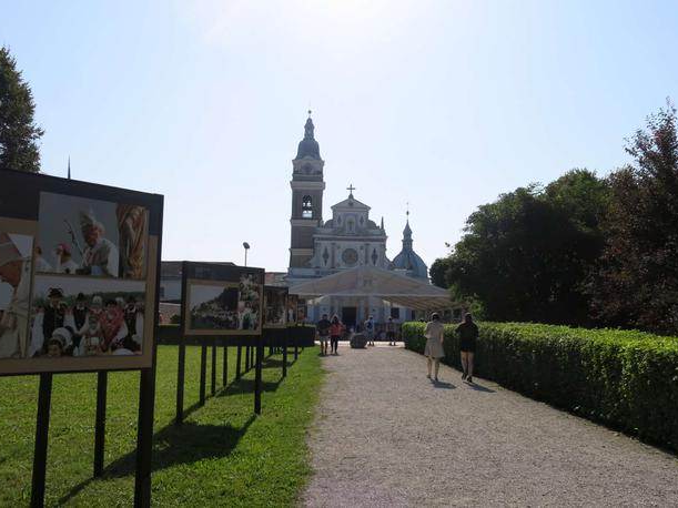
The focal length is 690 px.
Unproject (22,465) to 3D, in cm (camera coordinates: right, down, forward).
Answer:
(-287, 192, 626)

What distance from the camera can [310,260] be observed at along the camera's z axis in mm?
76288

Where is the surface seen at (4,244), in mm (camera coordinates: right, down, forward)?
(-2006, -57, 4150)

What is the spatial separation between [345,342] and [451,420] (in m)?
32.2

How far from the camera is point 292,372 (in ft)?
55.6

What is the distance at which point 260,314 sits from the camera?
9.43m

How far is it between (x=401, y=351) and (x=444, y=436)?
20.6 metres

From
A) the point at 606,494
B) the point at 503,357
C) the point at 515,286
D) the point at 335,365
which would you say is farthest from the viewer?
the point at 515,286

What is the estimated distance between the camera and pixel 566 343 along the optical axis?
35.7 ft

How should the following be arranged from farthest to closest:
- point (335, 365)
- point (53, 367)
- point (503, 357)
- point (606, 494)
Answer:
point (335, 365)
point (503, 357)
point (606, 494)
point (53, 367)

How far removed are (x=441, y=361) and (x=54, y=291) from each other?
17732mm

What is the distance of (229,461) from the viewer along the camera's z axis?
636 centimetres

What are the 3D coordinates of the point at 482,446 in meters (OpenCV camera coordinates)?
(1.57, 2.11, 7.51)

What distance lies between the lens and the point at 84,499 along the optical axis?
515 cm

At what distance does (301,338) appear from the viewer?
1107 inches

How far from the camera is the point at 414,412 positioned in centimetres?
1010

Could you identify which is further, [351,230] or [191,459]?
[351,230]

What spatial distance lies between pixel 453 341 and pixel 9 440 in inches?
543

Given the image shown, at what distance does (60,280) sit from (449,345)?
16.5 m

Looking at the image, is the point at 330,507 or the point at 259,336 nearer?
the point at 330,507

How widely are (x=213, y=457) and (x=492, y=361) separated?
9673mm

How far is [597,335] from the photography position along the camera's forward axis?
35.0ft
